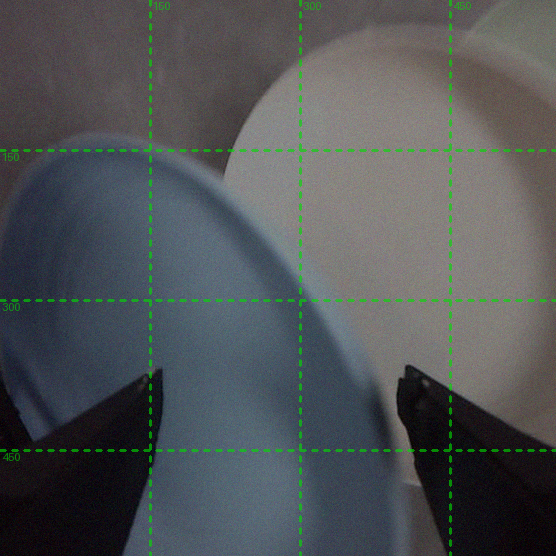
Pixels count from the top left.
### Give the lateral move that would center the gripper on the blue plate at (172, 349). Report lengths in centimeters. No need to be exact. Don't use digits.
four centimetres left

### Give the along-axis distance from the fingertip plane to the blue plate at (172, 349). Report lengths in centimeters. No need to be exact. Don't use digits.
seven centimetres

